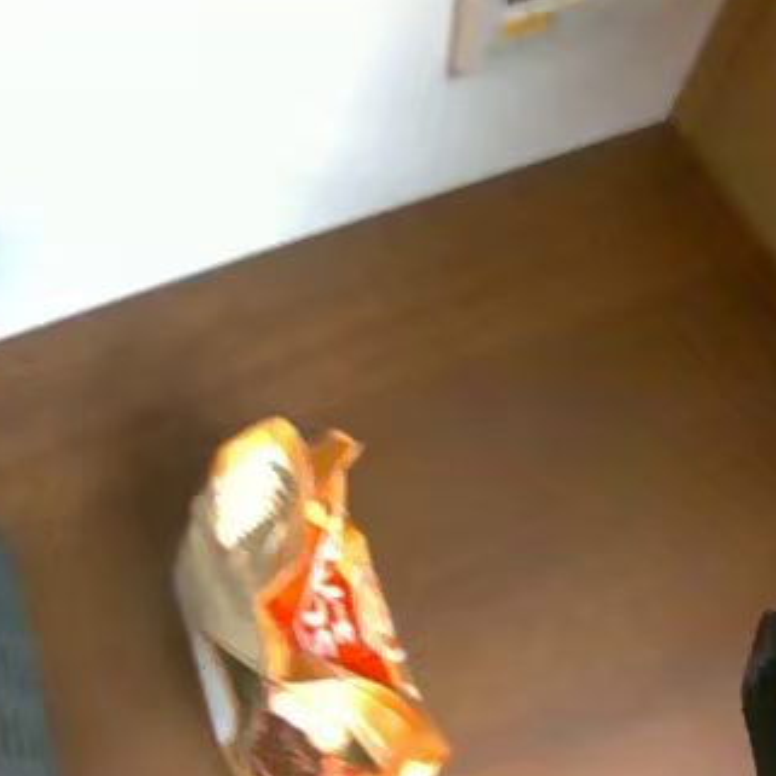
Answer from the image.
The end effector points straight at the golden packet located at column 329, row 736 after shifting 0.8cm left and 21.0cm down.
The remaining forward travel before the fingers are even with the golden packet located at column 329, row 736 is 16.6cm.
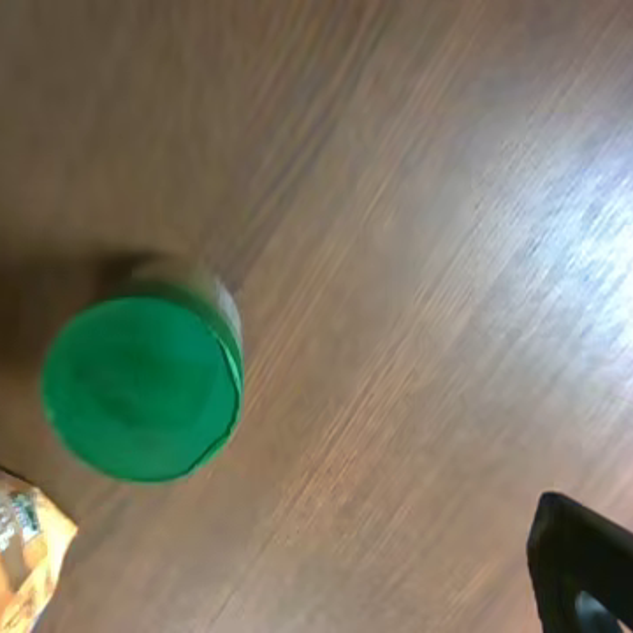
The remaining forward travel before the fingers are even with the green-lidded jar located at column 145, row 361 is 8.9cm.
